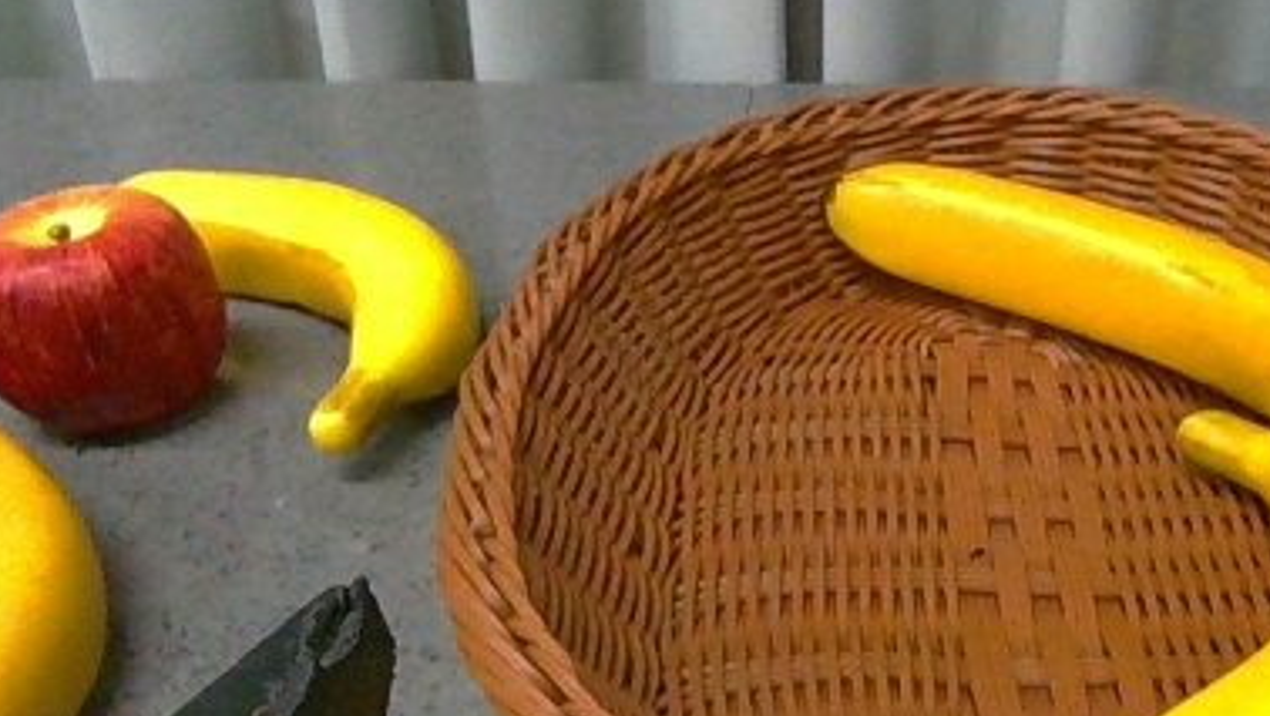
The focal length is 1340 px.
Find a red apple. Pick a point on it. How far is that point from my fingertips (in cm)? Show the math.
Where the fingertips would meet: at (885, 619), depth: about 10.0 cm
Red apple: at (89, 304), depth: about 36.7 cm
Forward = object depth - fingertip depth = 36.7 - 10.0 = 26.7 cm
Right of the fingertips: about -19.9 cm
Down from the fingertips: about -2.6 cm
Straight-line distance = sqrt(forward^2 + right^2 + down^2) = sqrt(26.7^2 + (-19.9)^2 + (-2.6)^2) = 33.4 cm
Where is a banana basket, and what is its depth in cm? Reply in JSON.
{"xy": [821, 552], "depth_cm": 33.1}
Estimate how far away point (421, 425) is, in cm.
39.9
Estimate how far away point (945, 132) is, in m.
0.444
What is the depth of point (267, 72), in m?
0.702
